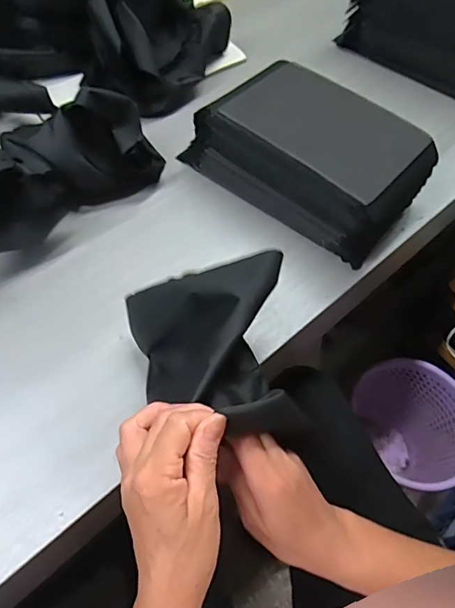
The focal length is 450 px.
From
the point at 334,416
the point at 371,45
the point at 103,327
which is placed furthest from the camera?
the point at 371,45

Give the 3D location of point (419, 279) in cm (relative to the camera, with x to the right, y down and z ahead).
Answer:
(43.8, -5.7, 102.2)

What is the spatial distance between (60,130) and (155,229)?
0.158 meters

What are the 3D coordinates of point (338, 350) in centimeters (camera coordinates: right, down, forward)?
(27.0, 11.3, 108.7)

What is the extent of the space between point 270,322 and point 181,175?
25.1cm

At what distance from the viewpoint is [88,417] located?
0.457m

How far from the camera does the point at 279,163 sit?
0.534 m

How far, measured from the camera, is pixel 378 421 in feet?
3.841

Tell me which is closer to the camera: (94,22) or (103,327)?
(103,327)

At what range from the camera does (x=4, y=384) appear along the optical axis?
1.526 ft

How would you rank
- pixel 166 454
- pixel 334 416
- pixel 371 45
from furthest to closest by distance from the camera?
pixel 371 45 > pixel 334 416 > pixel 166 454

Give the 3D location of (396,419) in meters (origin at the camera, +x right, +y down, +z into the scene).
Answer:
(0.429, 0.293, 1.140)

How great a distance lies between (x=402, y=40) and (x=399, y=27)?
2.0 cm

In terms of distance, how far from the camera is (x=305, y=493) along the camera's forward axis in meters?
0.347

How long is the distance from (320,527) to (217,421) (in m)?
0.121

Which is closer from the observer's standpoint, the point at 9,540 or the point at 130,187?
the point at 9,540

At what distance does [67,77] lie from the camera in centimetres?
68.2

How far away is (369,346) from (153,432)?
33.98 inches

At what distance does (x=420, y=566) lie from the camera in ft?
1.161

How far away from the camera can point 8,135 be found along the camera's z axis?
559mm

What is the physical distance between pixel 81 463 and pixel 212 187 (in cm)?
37.9

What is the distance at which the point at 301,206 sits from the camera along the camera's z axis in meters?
0.556
